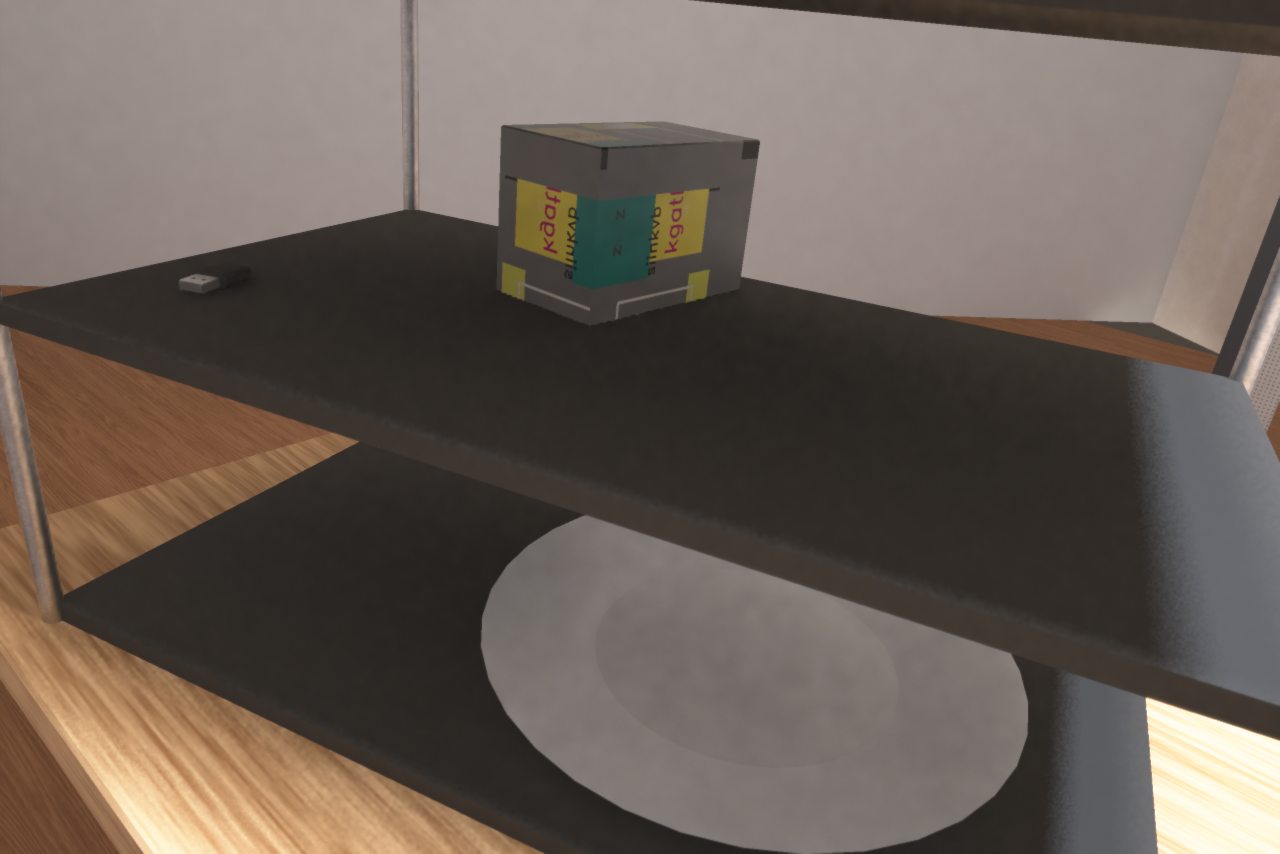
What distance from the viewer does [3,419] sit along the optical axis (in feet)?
1.281

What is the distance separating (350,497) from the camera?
550 mm

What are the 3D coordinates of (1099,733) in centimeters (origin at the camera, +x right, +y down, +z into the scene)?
(21.3, 14.2, 42.0)

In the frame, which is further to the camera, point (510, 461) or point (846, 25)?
point (846, 25)

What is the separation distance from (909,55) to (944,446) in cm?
408.4

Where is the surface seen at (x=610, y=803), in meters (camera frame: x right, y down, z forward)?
(-0.012, 0.148, 0.357)

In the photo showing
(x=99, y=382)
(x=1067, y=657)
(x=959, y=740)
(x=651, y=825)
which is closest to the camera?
(x=1067, y=657)

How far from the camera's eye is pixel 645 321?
430 millimetres

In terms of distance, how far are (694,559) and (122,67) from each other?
12.335ft

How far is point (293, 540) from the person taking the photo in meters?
0.503

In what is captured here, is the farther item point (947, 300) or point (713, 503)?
point (947, 300)

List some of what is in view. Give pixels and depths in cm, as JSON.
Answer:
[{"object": "plate", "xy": [745, 696], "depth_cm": 41.5}]

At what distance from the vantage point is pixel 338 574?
47.8 cm

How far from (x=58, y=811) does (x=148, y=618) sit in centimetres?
130.8

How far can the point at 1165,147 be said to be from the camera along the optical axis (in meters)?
4.347

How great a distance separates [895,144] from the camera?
408.4cm

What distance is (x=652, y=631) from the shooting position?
0.452 meters

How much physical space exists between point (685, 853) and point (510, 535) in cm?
23.2
